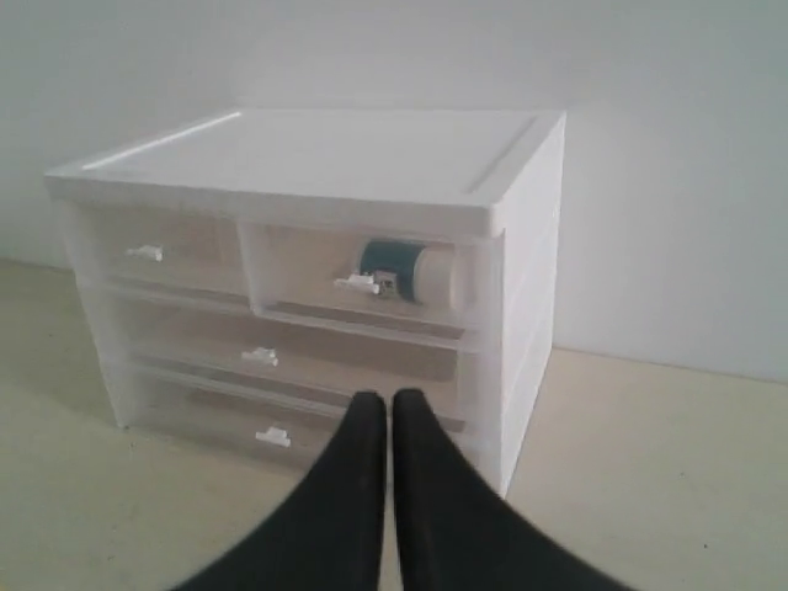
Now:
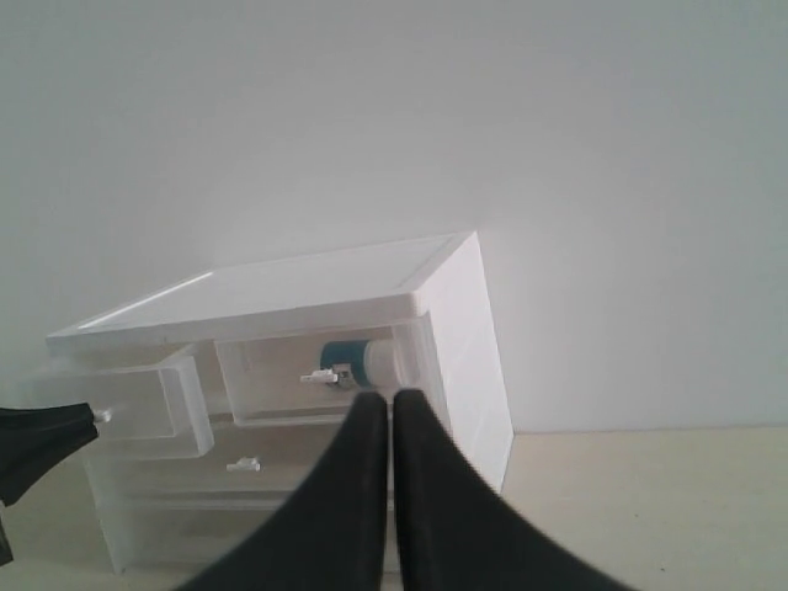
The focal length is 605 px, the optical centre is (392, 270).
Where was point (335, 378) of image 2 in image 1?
[376, 289]
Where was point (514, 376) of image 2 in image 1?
[568, 287]
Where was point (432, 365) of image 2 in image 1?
[495, 292]
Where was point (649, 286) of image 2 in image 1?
[760, 216]
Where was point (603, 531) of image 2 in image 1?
[643, 483]
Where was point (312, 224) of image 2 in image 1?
[364, 75]
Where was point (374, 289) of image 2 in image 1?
[440, 190]
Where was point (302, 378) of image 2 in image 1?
[336, 282]
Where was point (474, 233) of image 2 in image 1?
[562, 118]
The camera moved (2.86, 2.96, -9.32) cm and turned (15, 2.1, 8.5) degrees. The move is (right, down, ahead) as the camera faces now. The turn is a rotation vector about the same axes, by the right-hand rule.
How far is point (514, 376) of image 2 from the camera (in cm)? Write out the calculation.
Match in image 1: (568, 287)
Lens distortion: small
With the camera's turn undone = (568, 287) rotated by (-15, -2.1, -8.5) degrees = (563, 423)
Disparity in x = 563 - 514 = 49 px
Pixels from centre = 563 - 392 = 171 px
Depth = (focal length × move right - pixels from centre × move ahead) / disparity = (605 × 2.86 - 171 × (-9.32)) / 49 = (1730.3 - (-1593.72)) / 49 = 3324.02 / 49 = 67.8 cm
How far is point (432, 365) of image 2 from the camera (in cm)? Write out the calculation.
Match in image 1: (495, 292)
Lens distortion: small
With the camera's turn undone = (495, 292) rotated by (-15, -2.1, -8.5) degrees = (490, 440)
Disparity in y = 440 - 365 = 75 px
Pixels from centre = 440 - 270 = 170 px
Depth = (focal length × move down - pixels from centre × move ahead) / disparity = (605 × 2.96 - 170 × (-9.32)) / 75 = (1790.8 - (-1584.4)) / 75 = 3375.2 / 75 = 45.0 cm
